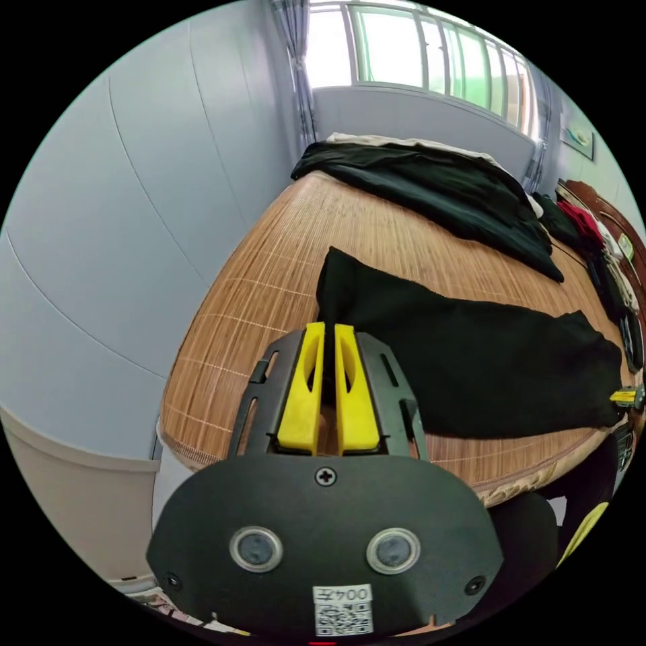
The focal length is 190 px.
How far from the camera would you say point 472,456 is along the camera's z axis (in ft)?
0.67

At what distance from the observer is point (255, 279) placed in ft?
1.21

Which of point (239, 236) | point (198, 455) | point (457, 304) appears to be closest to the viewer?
point (198, 455)

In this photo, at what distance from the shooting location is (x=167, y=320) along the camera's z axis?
0.99 metres

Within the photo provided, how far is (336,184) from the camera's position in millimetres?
683

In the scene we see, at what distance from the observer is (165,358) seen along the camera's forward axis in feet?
3.29

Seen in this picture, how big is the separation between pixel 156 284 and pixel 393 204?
130.4 centimetres

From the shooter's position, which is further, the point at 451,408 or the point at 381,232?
the point at 381,232

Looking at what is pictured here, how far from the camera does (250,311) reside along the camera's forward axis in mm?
333

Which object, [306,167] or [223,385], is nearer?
[223,385]

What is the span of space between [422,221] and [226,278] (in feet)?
2.06

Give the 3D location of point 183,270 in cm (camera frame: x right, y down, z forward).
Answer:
(-95.3, -39.9, 103.9)

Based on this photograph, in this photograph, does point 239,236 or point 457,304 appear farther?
point 239,236

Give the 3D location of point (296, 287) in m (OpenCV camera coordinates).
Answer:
(-0.057, -0.085, 0.378)

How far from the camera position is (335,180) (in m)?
0.71

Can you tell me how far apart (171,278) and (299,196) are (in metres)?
0.98

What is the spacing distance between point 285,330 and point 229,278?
175 millimetres

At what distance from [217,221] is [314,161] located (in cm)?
95.3

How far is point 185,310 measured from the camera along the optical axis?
1132 mm

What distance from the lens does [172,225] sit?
33.25 inches

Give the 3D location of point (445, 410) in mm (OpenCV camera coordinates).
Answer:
(183, 123, 239)

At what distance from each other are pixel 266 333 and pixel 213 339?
0.10 m

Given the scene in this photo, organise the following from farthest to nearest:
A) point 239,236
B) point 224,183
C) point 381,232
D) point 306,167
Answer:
point 239,236
point 224,183
point 306,167
point 381,232
